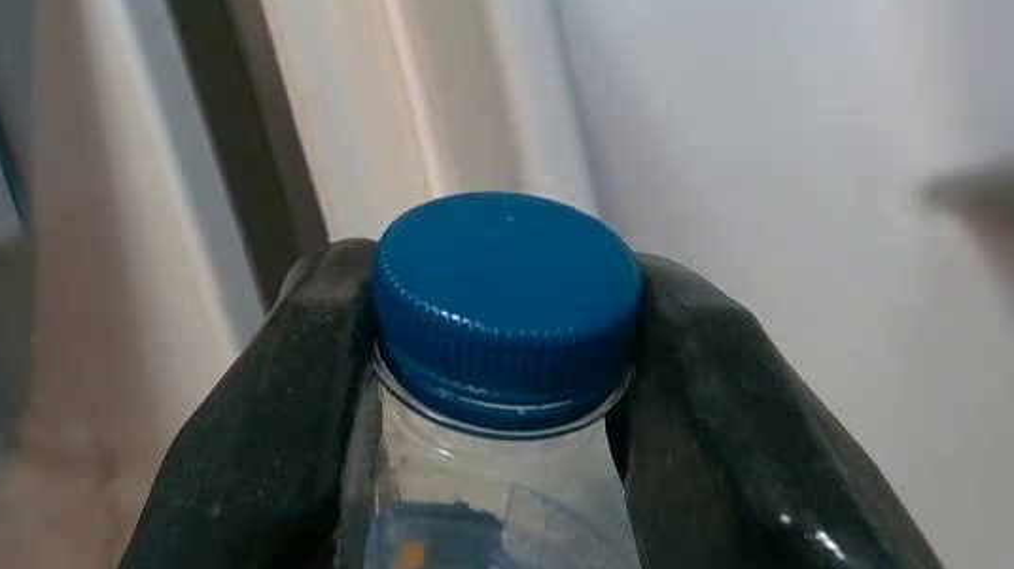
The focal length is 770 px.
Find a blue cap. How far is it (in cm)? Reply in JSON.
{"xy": [506, 292], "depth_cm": 7.7}
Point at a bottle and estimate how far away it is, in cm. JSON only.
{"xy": [523, 437], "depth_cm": 7.8}
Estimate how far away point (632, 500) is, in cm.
8.4
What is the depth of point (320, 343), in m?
0.07
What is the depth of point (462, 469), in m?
0.08
